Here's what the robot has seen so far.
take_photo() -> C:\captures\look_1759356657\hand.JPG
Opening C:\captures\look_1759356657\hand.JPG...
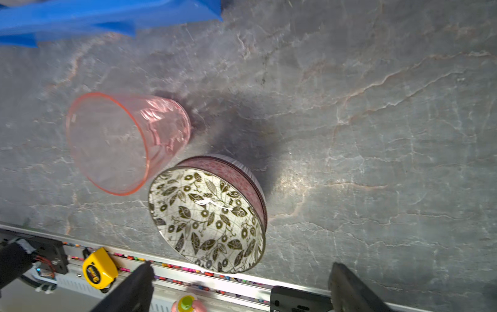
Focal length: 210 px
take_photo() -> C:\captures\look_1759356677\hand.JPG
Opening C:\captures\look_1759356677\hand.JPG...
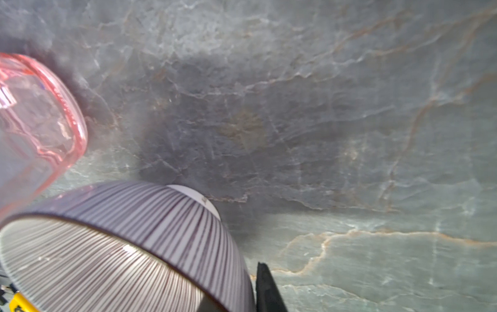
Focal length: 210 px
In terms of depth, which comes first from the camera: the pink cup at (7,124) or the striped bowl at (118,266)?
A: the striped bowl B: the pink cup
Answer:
B: the pink cup
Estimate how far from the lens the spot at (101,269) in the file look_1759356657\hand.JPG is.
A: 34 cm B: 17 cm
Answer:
A: 34 cm
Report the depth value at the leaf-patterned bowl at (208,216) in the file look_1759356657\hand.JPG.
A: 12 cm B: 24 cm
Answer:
B: 24 cm
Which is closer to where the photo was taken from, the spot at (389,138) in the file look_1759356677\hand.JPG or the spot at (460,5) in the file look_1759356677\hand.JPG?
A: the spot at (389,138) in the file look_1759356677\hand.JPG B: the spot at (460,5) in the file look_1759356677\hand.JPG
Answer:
B: the spot at (460,5) in the file look_1759356677\hand.JPG
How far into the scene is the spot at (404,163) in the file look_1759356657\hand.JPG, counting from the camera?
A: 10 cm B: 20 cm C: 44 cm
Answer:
B: 20 cm
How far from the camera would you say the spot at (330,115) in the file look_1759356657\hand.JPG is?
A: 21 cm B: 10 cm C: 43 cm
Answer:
A: 21 cm
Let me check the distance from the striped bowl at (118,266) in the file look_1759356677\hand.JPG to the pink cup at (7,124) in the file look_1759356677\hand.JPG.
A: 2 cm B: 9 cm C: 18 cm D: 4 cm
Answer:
B: 9 cm
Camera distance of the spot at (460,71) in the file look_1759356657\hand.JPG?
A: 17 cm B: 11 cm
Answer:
A: 17 cm
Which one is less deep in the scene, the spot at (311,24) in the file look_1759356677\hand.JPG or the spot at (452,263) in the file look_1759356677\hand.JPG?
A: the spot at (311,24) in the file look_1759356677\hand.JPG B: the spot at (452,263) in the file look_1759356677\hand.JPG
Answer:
A: the spot at (311,24) in the file look_1759356677\hand.JPG
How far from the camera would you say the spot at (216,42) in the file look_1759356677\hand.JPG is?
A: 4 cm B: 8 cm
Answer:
B: 8 cm
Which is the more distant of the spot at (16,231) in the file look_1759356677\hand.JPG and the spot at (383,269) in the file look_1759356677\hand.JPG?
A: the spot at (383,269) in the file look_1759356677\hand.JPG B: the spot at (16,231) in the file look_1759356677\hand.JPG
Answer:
A: the spot at (383,269) in the file look_1759356677\hand.JPG
